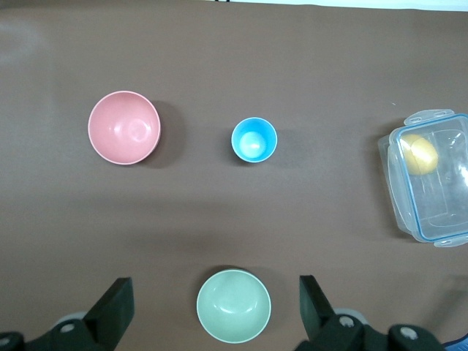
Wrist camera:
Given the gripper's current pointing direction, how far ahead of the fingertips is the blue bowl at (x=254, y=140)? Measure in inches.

15.6 inches

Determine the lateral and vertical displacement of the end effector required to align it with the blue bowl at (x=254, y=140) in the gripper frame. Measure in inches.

2.0 inches to the right, 3.3 inches up

